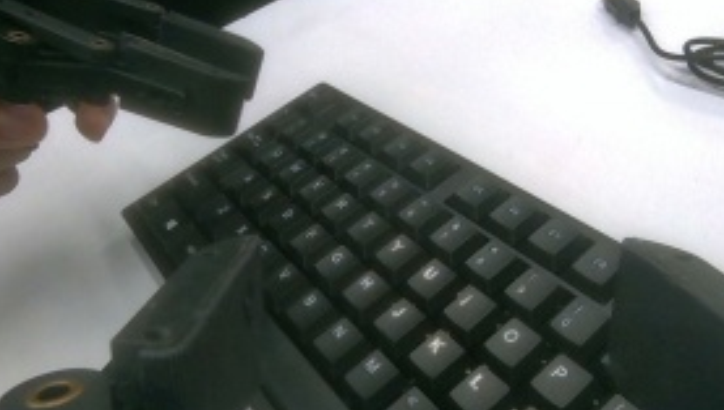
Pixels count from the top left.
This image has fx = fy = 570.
Prompt: Which object has the greater depth, the point at [419, 218] or the point at [356, 374]?
a. the point at [419, 218]
b. the point at [356, 374]
Response: a

Prompt: i need the depth for the point at [202, 27]
a. 15.8 cm
b. 33.9 cm
c. 23.2 cm
Response: c

Prompt: Report the depth value at the point at [492, 3].
a. 38.3 cm
b. 24.4 cm
Response: a

Prompt: What's the camera depth reading for the point at [231, 178]?
a. 27.2 cm
b. 62.0 cm
c. 93.6 cm
d. 41.1 cm
Response: a

Prompt: distance camera the point at [578, 275]
a. 12.3 cm
b. 18.1 cm
c. 8.4 cm
Response: b

Prompt: So how far is the point at [419, 218] from the point at [356, 374]?
a. 3.5 cm
b. 6.8 cm
Response: b

Prompt: I want to know how far the point at [581, 325] is from the camera.
a. 25.3 cm
b. 11.1 cm
c. 16.7 cm
d. 38.2 cm
Response: c

